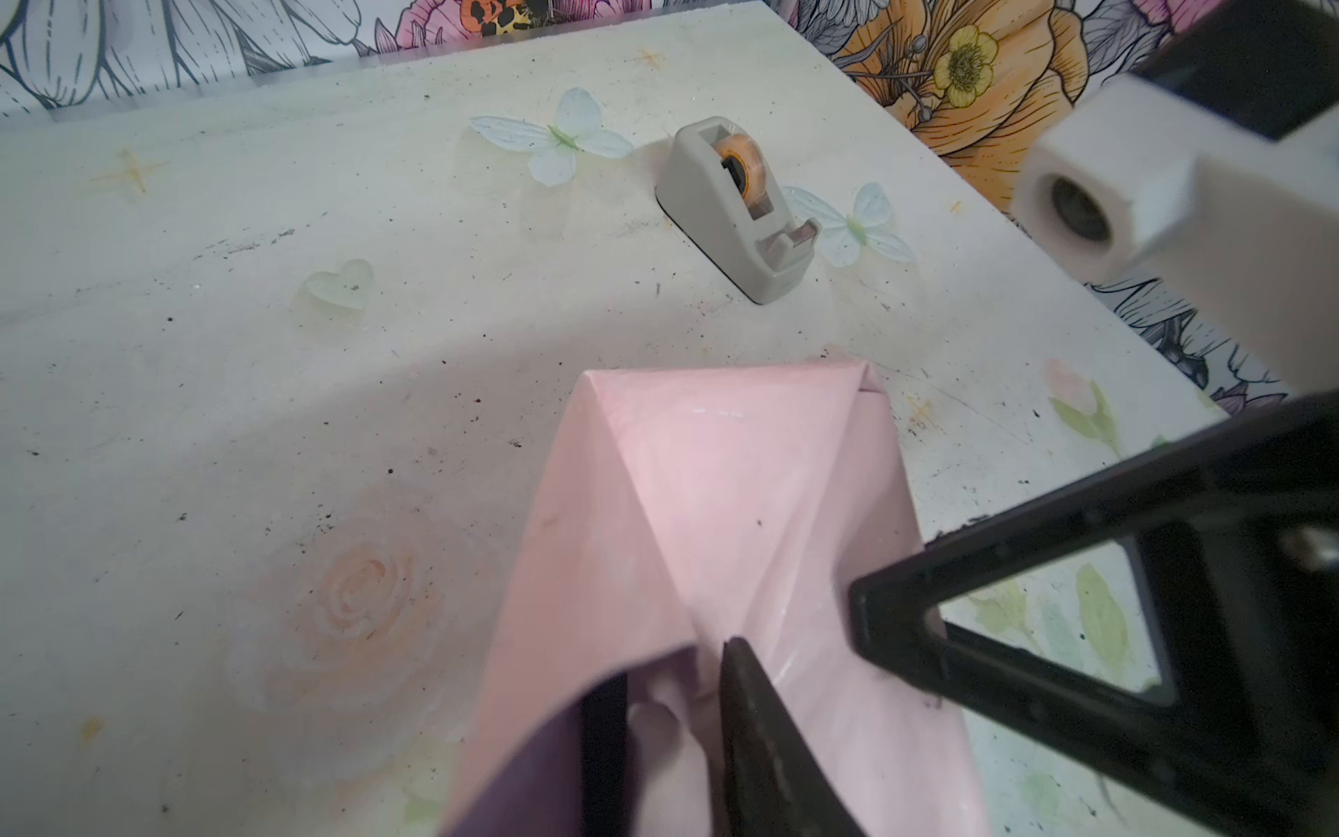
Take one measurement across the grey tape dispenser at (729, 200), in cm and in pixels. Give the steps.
Actual span ≈ 12.2 cm
Edges: (675, 137), (798, 282)
Span in pixels = √((798 − 675)² + (282 − 137)²) = 190 px
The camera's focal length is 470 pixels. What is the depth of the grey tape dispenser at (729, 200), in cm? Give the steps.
Depth = focal length × actual span ÷ span in pixels = 470 × 12.2 ÷ 190 = 30.2 cm
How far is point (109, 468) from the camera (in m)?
0.202
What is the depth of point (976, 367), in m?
0.343
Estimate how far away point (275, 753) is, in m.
0.173
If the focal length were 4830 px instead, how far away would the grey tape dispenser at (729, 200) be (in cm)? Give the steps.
Depth = focal length × actual span ÷ span in pixels = 4830 × 12.2 ÷ 190 = 310.1 cm
